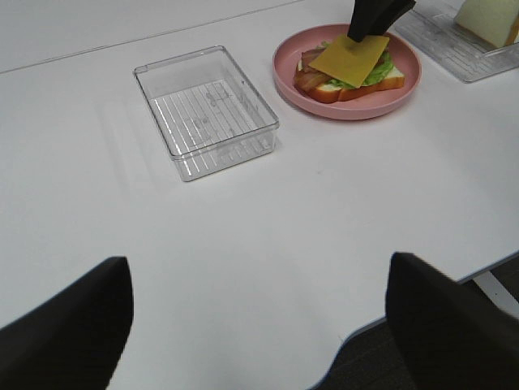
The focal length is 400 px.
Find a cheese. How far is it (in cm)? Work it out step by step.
Pixel: (346, 60)
Edge pixels: (331, 43), (375, 65)
Size in the image = √((375 − 331)² + (65 − 43)²) = 49 px
Actual size ≈ 6.8 cm
Distance = focal length × actual size / size in the image = 400 × 6.8 / 49 = 55.5 cm
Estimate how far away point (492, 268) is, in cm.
40.2
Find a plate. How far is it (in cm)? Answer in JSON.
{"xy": [379, 103], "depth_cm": 54.9}
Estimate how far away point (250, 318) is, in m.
0.37
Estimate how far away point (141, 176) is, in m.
0.48
